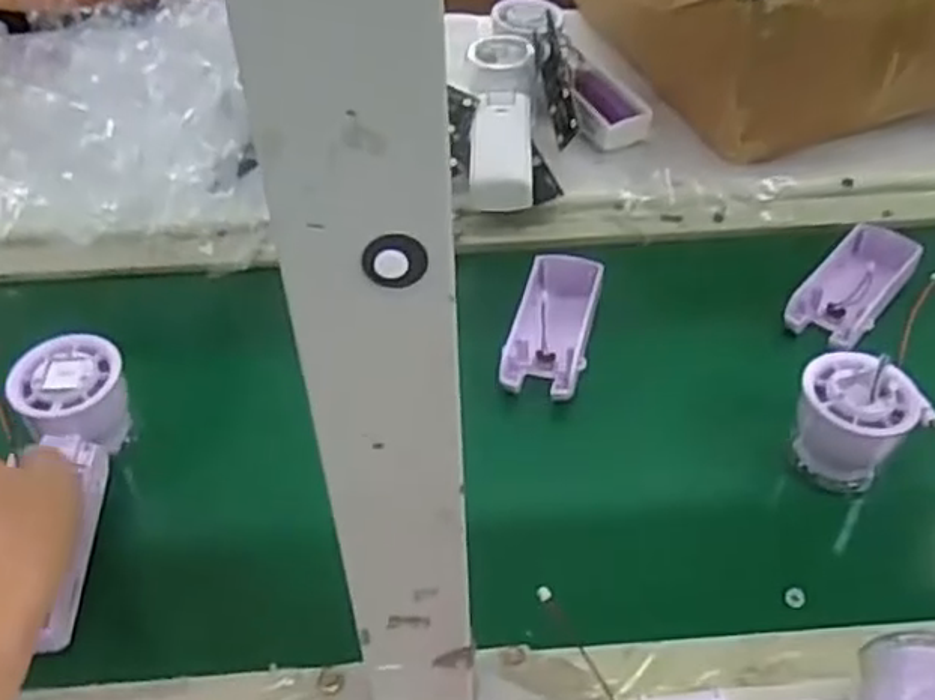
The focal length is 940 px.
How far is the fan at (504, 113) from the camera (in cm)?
69.2
